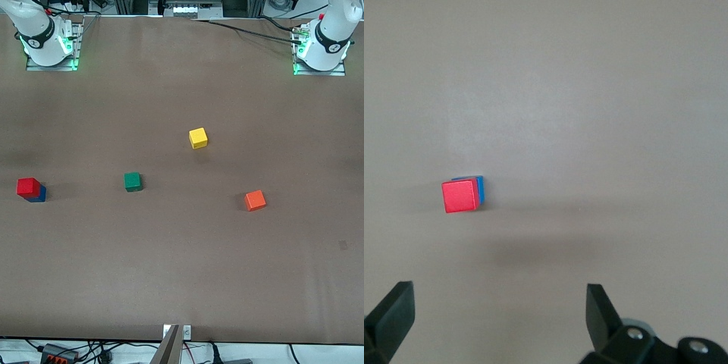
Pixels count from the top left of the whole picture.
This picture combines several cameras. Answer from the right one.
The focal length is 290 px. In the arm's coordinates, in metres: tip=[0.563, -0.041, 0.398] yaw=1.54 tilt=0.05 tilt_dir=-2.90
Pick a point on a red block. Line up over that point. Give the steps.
Red block: at (461, 197)
Where the gripper would land: (517, 200)
Gap right in the picture ≈ -0.087 m
Gap up in the picture ≈ 0.017 m
Picture right, in the arm's axes = (cos(yaw), sin(yaw)) = (cos(1.54), sin(1.54)) = (0.031, 1.000)
Picture up, in the arm's axes = (-sin(yaw), cos(yaw)) = (-1.000, 0.031)
Move = gap right · picture right + gap up · picture up = -0.087 · (0.031, 1.000) + 0.017 · (-1.000, 0.031) = (-0.020, -0.086) m
Goal = tip + move = (0.563, -0.041) + (-0.020, -0.086) = (0.543, -0.127) m
Length of the move = √((-0.020)² + (-0.086)²) = 0.088 m
Lined up to begin with (within 0.02 m)? 0.088 ≥ 0.02, so no
